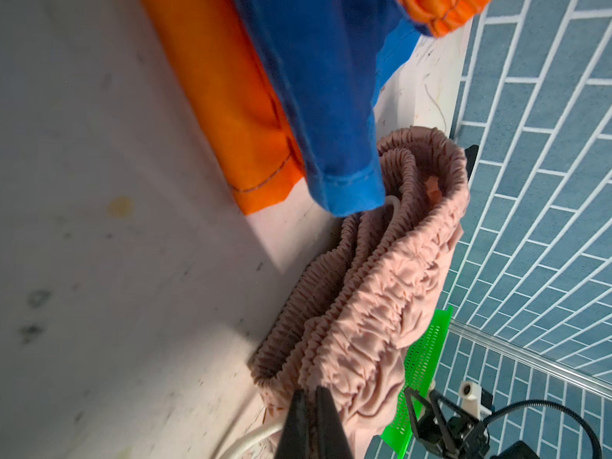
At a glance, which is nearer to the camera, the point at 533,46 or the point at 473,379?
the point at 533,46

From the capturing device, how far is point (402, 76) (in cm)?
17.3

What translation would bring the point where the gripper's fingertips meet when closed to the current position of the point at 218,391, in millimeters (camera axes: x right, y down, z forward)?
(-35, 2, 8)

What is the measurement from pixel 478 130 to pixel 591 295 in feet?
1.392

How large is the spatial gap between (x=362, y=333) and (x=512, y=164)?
1.539 feet

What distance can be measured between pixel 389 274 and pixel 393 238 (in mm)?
19

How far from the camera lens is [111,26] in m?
0.047

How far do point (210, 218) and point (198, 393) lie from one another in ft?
0.196

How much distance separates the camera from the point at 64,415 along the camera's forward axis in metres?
0.055

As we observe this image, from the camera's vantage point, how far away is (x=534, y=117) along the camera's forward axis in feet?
1.198

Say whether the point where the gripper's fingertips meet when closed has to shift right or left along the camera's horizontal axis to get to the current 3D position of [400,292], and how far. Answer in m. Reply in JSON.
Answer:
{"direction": "right", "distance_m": 0.042}

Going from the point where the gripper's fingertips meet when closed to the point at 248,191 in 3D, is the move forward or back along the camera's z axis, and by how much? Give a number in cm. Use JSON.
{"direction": "back", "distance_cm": 1.8}

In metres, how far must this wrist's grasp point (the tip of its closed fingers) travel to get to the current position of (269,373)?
0.029

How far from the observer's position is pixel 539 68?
33.0 centimetres

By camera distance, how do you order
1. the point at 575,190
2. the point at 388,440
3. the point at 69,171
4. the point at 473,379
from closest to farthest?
the point at 69,171 → the point at 575,190 → the point at 388,440 → the point at 473,379

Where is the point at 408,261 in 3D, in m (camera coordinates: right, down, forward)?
(0.047, 0.014, 0.115)

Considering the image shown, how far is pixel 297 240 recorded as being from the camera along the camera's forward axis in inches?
4.58

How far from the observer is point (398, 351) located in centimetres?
10.8

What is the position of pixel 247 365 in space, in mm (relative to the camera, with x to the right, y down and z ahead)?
(-26, 57, 111)

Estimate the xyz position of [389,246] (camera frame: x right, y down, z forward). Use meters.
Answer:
(0.039, 0.008, 0.118)

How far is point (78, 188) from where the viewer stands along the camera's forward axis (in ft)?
0.158

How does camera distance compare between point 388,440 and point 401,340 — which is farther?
point 388,440

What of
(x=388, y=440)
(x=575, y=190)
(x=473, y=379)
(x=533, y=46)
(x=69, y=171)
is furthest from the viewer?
(x=473, y=379)

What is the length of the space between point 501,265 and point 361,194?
0.691 metres

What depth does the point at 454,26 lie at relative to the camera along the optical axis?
0.269 ft
